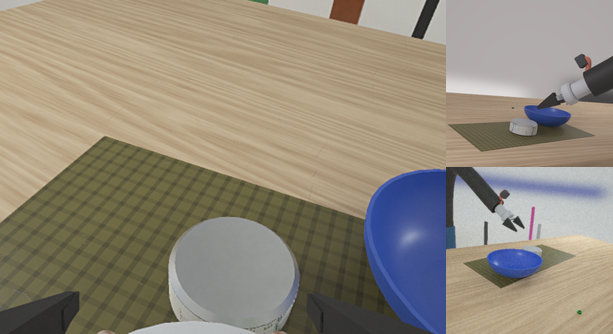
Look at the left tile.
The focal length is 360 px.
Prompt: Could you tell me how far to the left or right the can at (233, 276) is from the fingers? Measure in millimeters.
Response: right: 24 mm

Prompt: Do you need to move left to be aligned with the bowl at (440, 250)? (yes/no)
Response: no

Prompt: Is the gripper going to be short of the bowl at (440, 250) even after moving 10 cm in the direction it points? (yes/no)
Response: yes

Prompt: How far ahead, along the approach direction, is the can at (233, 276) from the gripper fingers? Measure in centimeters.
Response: ~8.3 cm

